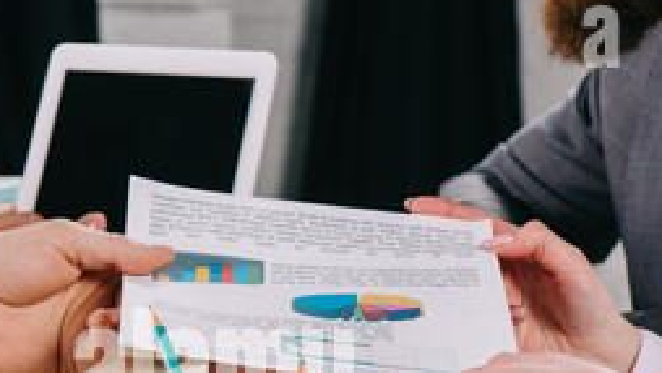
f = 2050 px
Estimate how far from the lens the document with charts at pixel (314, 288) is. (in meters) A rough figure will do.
1.08 meters

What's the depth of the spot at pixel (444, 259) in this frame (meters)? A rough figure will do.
1.12 meters

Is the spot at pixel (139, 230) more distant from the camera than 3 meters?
No

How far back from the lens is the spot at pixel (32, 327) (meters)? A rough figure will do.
1.15 meters

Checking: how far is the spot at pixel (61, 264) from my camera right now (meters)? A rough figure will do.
1.11 meters

